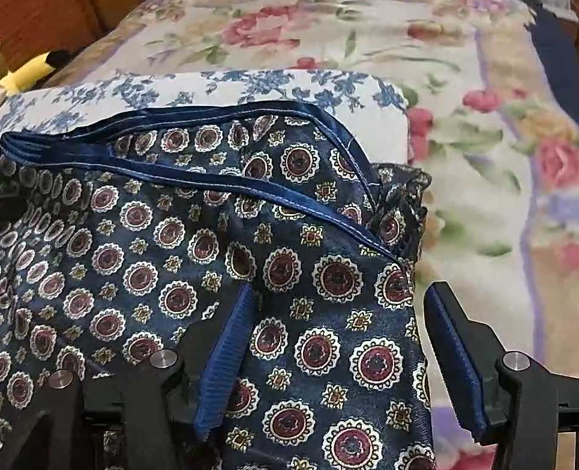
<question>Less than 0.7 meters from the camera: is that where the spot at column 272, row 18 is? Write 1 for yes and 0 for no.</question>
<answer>0</answer>
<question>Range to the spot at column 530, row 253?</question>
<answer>0.417 meters</answer>
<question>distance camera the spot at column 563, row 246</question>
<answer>0.411 meters</answer>
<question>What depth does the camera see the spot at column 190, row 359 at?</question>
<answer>0.083 meters</answer>
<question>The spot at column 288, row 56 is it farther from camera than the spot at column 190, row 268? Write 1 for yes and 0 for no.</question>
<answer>1</answer>
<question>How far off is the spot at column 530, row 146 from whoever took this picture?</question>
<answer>0.521 meters</answer>
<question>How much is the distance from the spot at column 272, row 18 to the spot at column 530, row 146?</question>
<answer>0.798 meters</answer>
